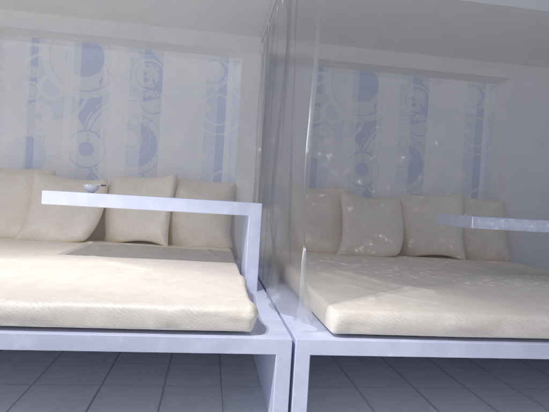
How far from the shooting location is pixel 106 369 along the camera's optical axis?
2.05 metres

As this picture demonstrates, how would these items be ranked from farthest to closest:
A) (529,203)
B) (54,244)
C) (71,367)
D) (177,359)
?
(529,203) > (54,244) > (177,359) > (71,367)

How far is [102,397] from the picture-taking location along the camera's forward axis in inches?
69.8

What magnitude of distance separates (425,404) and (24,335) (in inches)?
58.7

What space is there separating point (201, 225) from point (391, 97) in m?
1.92

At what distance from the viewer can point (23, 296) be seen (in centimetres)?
159

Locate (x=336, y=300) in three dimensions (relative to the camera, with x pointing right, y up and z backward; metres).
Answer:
(0.24, -0.37, -1.83)

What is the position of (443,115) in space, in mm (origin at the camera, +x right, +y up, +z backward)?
(1433, 772, -4040)

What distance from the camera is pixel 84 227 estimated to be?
3.21 m

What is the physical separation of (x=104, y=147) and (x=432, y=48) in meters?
2.63

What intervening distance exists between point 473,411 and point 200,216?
7.15 ft

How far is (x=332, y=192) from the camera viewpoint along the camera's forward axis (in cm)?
370

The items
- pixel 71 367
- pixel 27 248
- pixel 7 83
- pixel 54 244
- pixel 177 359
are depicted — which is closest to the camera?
pixel 71 367

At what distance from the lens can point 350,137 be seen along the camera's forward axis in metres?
3.94

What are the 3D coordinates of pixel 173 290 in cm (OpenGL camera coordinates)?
(-39, -32, -183)

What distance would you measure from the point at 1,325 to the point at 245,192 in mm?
2259

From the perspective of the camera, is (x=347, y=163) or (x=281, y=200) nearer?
(x=281, y=200)

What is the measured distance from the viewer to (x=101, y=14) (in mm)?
3343

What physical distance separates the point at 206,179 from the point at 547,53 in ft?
9.12

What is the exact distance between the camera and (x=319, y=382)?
2.05 metres

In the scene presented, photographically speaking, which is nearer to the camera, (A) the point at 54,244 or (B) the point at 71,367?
(B) the point at 71,367

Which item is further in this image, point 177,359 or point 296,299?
point 177,359

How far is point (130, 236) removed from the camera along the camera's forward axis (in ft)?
10.9
